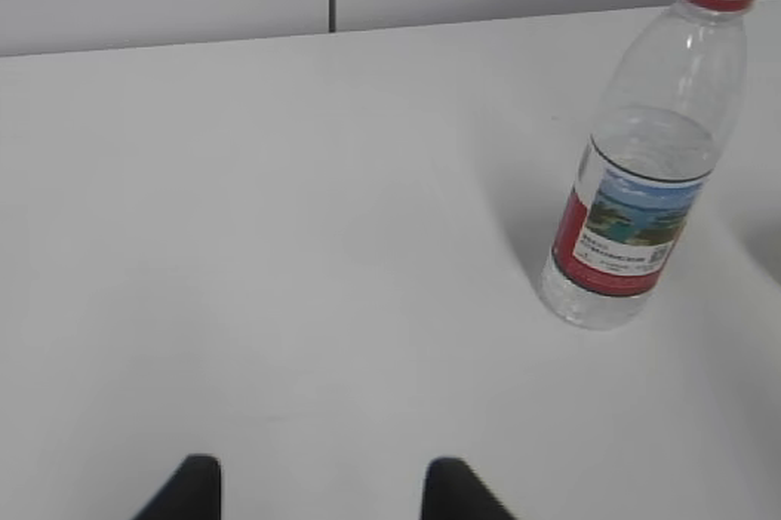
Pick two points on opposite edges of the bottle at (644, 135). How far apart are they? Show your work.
Real size ≈ 6.4 cm
Edge pixels: (594, 111), (712, 169)
Apparent size = √((712 - 594)² + (169 - 111)²) = 131 px
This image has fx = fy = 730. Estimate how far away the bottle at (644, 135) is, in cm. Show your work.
Distance = focal length × real size / apparent size = 730 × 6.4 / 131 = 35.7 cm
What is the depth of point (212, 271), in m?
0.483
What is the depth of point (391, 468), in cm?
38.4
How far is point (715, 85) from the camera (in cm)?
33.5
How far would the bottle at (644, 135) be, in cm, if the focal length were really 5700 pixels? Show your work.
Distance = focal length × real size / apparent size = 5700 × 6.4 / 131 = 278.5 cm
